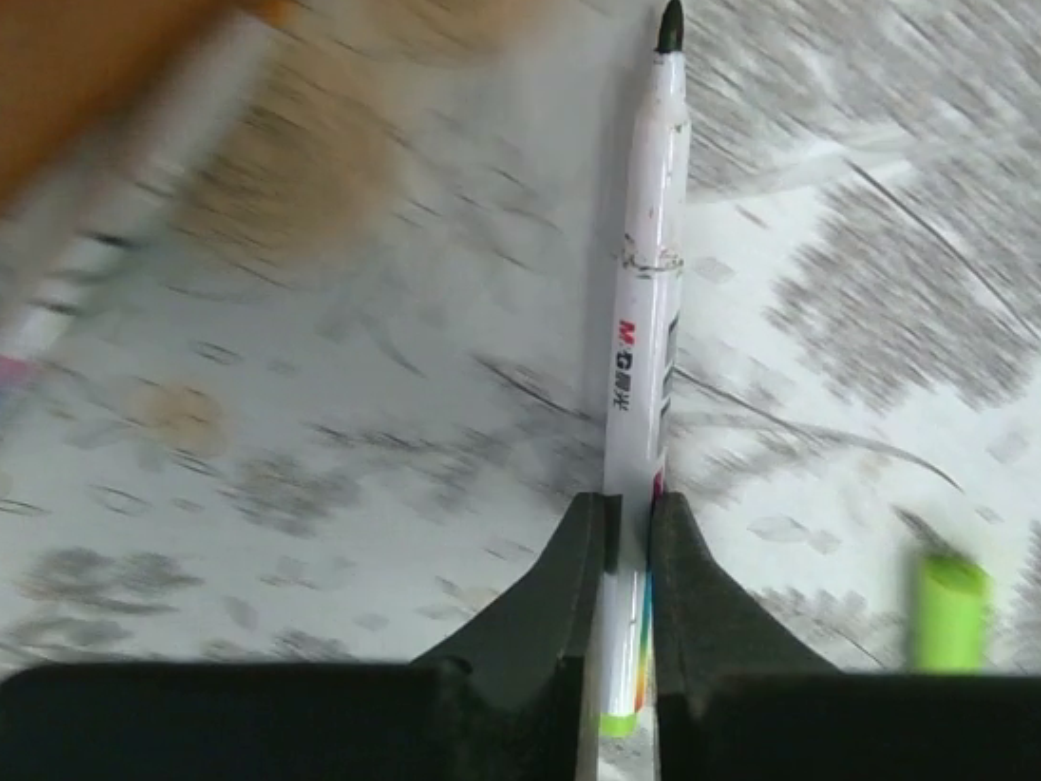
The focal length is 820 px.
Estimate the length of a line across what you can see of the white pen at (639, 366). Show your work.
Physical size ≈ 1.0 cm
Edge pixels: (610, 364), (673, 369)
Size in pixels = sqrt((673 - 610)^2 + (369 - 364)^2) = 63 px
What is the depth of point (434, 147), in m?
0.121
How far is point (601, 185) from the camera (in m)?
0.124
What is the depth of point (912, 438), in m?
0.147
